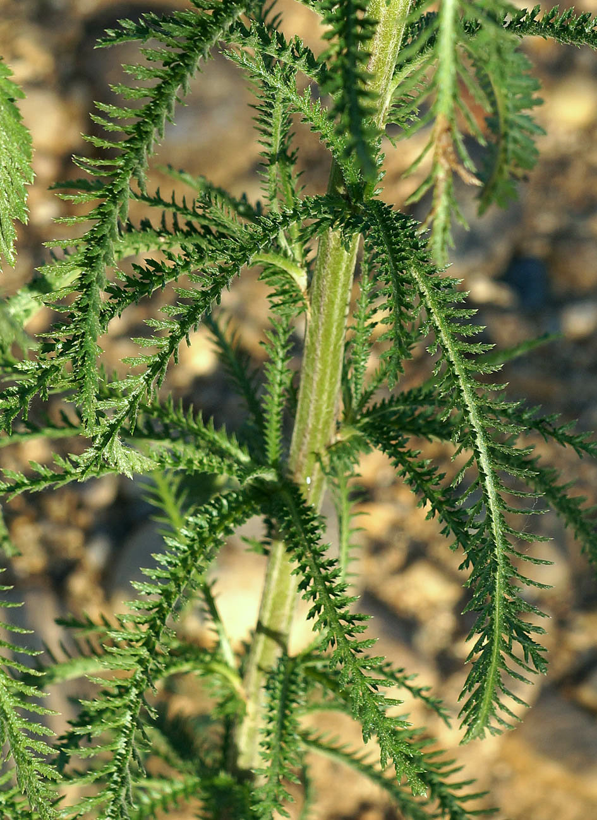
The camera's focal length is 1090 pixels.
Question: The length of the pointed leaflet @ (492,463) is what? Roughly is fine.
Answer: 60 millimeters

